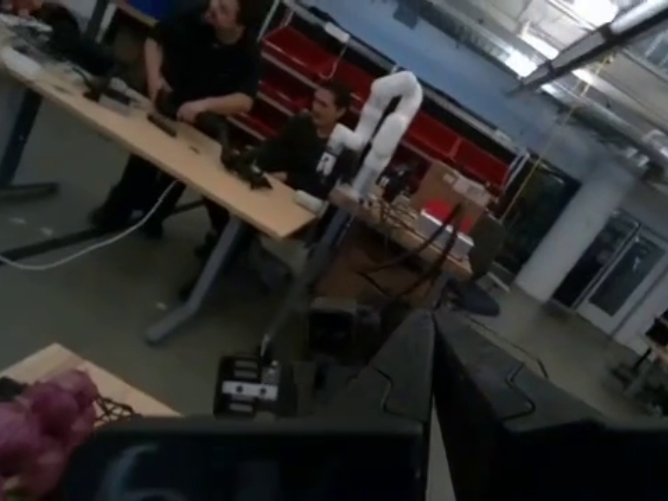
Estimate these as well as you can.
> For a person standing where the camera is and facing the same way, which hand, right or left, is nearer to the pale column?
right
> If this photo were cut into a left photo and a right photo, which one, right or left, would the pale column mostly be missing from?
left
